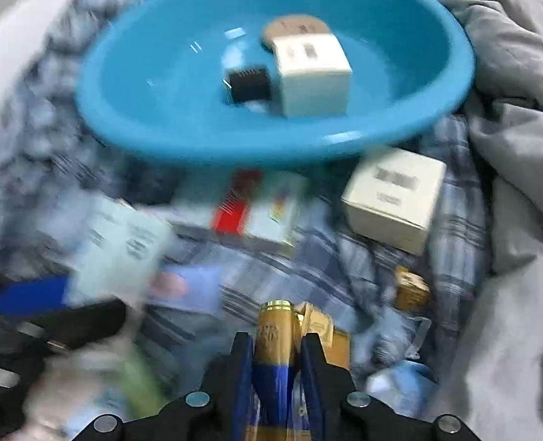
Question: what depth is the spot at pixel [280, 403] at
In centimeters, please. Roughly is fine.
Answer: 9

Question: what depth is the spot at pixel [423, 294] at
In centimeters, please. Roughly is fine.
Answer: 17

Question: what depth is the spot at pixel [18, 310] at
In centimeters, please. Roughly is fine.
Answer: 10

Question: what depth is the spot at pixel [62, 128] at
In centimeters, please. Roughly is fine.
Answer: 28

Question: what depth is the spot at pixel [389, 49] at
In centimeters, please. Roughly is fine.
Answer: 29

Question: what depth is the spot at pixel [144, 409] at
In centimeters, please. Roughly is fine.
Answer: 16

